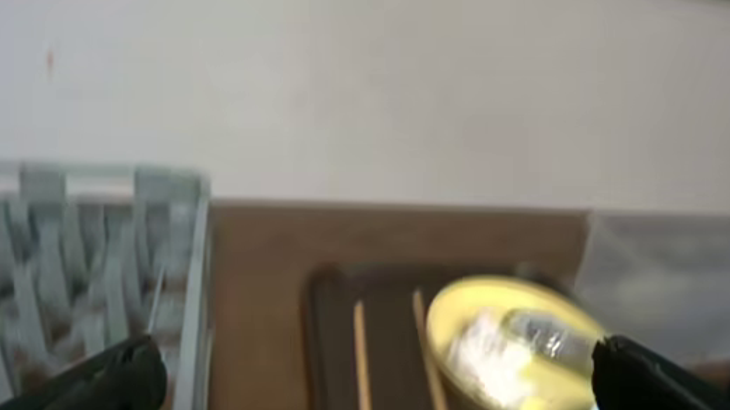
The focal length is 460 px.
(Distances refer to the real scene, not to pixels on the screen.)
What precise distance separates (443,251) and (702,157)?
0.542 meters

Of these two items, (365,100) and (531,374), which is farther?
(365,100)

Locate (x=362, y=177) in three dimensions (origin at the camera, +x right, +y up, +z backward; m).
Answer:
(-0.004, 0.040, -0.650)

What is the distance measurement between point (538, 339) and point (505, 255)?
184mm

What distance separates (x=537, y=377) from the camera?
0.402 metres

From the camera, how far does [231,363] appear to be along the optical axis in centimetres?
37.7

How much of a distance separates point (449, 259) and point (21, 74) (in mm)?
529

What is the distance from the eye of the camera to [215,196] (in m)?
0.617

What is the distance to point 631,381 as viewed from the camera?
0.083m

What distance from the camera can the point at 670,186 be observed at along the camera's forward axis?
789 millimetres

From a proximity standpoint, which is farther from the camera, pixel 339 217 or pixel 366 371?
pixel 339 217

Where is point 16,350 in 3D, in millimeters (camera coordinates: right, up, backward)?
(-251, -105, -331)

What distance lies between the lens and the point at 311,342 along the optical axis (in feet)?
1.326

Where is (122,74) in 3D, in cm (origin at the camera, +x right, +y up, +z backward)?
(-27.7, 14.9, -52.2)

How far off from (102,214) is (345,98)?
30.9cm

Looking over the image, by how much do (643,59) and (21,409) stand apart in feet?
2.587

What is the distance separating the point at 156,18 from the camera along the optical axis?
1.651 ft

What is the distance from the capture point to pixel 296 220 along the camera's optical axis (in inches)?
23.65

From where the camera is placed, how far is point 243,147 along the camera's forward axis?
594 millimetres

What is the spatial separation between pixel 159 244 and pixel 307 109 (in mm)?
242

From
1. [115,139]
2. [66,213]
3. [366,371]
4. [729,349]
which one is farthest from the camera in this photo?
[115,139]

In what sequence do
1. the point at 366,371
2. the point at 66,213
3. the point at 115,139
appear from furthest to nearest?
the point at 115,139
the point at 66,213
the point at 366,371
